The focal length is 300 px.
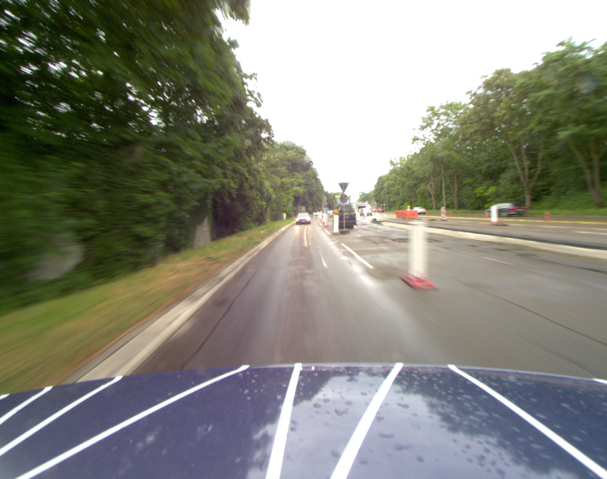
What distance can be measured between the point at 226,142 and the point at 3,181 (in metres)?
5.95

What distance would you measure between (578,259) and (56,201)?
14.2 m

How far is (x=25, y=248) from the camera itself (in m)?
6.57

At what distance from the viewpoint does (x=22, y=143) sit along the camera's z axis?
24.8ft

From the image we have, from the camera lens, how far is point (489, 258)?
9.91 m

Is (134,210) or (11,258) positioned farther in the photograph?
(134,210)

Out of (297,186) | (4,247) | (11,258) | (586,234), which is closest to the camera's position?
(4,247)

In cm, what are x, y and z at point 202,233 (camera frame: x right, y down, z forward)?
(-562, -39, 1643)

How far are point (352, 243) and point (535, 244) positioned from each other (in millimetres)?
7416

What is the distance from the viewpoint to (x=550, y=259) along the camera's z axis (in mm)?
9207

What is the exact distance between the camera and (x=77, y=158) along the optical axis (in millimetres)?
8334

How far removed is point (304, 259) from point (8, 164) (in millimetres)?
8634

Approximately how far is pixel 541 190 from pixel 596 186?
6.26 meters

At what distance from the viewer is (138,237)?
27.9 feet

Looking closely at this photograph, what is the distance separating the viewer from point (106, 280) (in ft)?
27.5

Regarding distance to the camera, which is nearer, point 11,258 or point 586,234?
point 11,258

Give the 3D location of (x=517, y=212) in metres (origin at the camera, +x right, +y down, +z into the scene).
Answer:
(20.48, -2.66, 28.97)

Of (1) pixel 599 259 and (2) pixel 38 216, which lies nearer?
(2) pixel 38 216

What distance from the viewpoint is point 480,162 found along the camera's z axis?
42261 millimetres

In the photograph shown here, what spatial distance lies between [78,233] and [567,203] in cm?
3808

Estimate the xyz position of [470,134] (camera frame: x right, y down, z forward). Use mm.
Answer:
(17752, -11269, 31252)

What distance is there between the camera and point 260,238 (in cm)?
1743

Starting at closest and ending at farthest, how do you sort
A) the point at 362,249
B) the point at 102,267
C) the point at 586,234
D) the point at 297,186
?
the point at 102,267 → the point at 362,249 → the point at 586,234 → the point at 297,186
